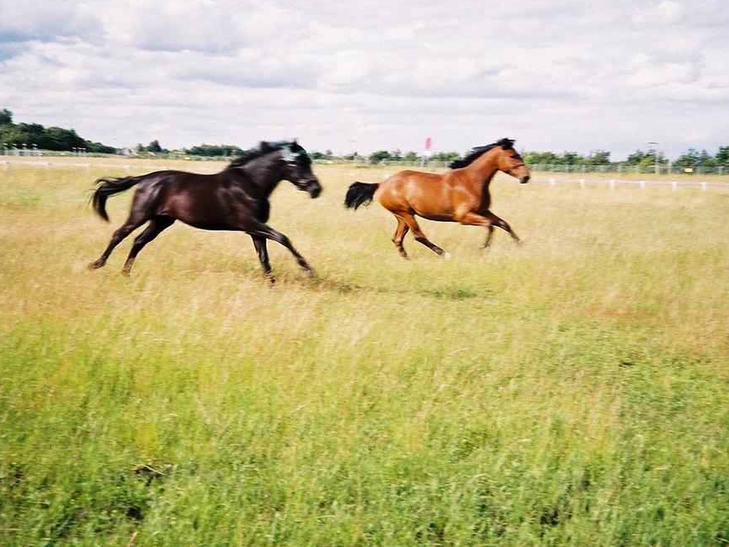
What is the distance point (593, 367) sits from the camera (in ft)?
24.1

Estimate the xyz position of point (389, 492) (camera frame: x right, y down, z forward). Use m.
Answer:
(0.16, 1.38, 4.34)

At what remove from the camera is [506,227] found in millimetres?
13482

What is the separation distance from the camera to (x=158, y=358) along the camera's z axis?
6144 mm

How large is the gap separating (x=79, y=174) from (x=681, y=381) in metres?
32.9

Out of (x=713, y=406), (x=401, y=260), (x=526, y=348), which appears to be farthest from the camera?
(x=401, y=260)

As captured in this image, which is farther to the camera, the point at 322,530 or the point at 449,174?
the point at 449,174

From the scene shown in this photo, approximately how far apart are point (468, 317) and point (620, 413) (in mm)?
3161

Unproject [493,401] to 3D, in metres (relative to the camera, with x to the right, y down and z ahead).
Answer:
(1.09, 1.09, 5.87)

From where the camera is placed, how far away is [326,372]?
241 inches

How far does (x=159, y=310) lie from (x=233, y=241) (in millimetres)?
6454

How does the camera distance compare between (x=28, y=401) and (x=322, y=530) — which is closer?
(x=322, y=530)

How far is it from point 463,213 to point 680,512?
9437 millimetres

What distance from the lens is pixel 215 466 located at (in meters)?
4.54

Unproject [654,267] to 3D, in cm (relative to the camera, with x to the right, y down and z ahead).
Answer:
(545, -11, 1302)

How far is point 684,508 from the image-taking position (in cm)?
450

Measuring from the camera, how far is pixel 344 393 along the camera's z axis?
5.70 m

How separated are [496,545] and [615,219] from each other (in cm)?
1939

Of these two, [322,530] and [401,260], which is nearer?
[322,530]

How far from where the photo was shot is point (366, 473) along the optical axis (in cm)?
449

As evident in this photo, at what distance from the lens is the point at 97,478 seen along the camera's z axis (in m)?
4.23

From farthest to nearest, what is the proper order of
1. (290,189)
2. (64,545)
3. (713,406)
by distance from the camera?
1. (290,189)
2. (713,406)
3. (64,545)

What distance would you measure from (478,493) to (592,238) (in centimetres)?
1327
